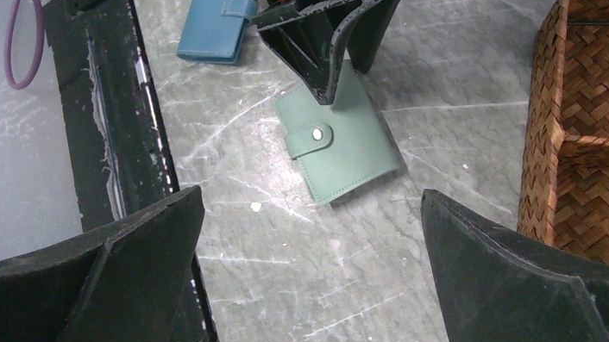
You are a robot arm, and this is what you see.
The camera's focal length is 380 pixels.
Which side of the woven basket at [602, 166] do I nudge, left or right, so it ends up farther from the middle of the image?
left
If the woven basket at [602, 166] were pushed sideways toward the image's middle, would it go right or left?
left
